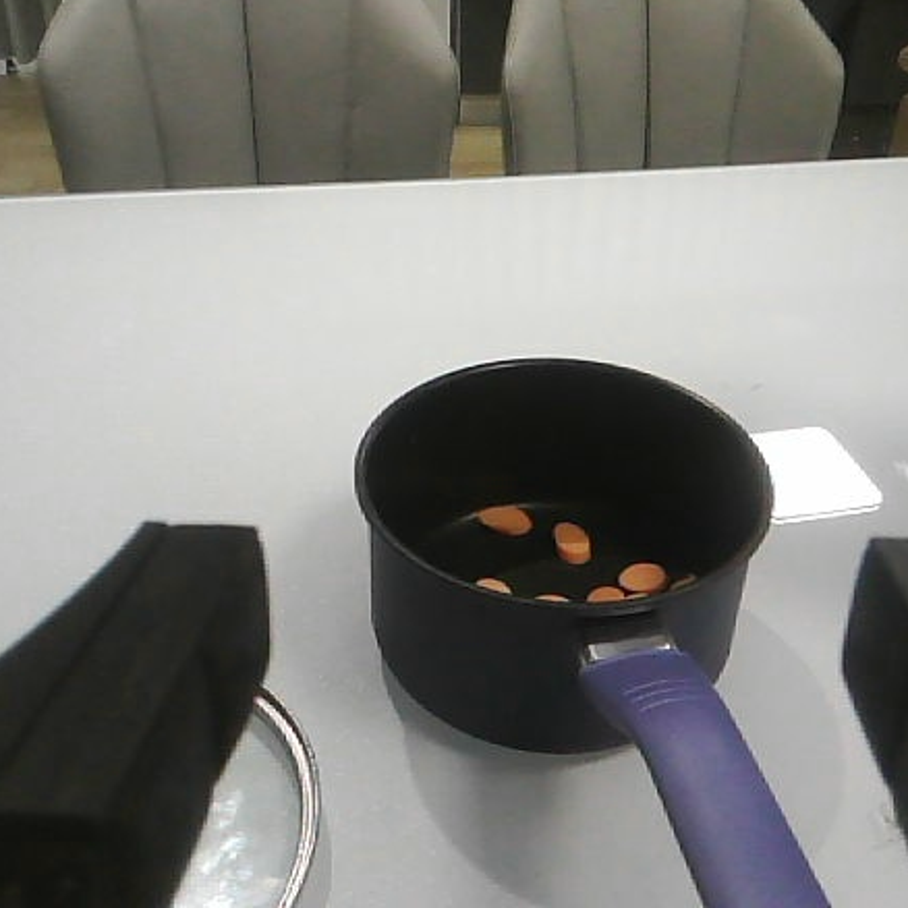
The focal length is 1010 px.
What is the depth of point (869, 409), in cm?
63.3
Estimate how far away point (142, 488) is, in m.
0.524
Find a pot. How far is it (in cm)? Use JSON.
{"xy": [600, 446], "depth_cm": 49.6}
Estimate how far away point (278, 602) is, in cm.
46.0
